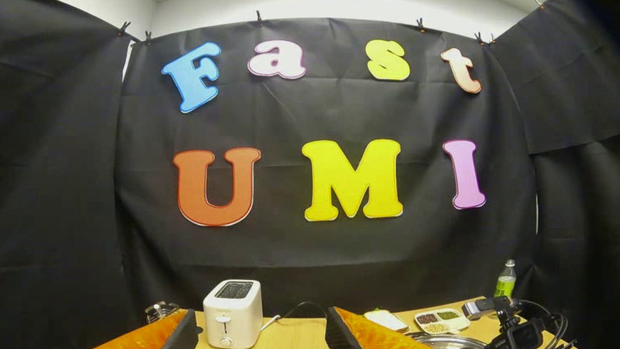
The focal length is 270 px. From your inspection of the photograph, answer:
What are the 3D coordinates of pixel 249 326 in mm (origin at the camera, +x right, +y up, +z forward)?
(-133, -408, 515)

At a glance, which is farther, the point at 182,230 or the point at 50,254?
the point at 182,230

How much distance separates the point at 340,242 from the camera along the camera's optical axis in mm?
889

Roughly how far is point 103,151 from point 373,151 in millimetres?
1021

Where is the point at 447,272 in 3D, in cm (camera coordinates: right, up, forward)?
(57.4, -42.5, 89.4)

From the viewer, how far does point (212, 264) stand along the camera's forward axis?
2.722 feet

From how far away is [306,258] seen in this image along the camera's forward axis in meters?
0.865

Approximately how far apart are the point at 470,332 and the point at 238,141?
1.057m

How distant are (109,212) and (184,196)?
31.2cm

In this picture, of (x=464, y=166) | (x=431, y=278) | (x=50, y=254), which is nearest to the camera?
(x=50, y=254)

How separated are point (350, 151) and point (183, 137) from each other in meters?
0.629

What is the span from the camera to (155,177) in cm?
86.7

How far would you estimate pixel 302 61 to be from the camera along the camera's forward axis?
3.315 feet

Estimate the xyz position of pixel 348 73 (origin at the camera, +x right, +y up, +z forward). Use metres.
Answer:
(0.171, 0.473, 1.012)

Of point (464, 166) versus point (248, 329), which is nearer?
point (248, 329)

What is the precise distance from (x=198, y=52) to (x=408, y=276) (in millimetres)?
1358

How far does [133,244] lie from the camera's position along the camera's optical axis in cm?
81.4

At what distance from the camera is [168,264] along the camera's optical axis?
2.666 feet

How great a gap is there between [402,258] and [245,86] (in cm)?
95.0

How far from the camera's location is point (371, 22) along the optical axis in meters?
1.075

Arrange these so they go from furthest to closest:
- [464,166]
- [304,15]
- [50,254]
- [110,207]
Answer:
[304,15] > [464,166] > [110,207] > [50,254]

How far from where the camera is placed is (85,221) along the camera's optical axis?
2.108 feet

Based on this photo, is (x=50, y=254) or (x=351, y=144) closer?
(x=50, y=254)
